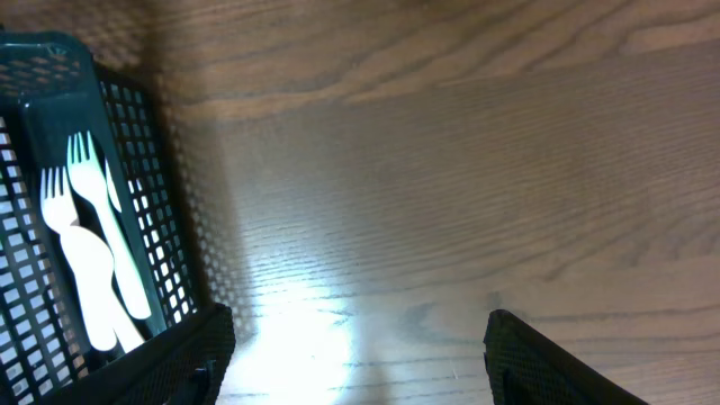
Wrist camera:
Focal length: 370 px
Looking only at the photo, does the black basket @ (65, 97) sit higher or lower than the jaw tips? Higher
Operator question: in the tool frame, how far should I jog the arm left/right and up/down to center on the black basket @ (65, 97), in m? Left 0.226 meters / up 0.028 meters
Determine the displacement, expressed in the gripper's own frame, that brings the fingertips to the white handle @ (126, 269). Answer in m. Left 0.190 meters / down 0.103 meters / forward 0.173 meters
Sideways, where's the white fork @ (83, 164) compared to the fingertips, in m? Left 0.213 meters
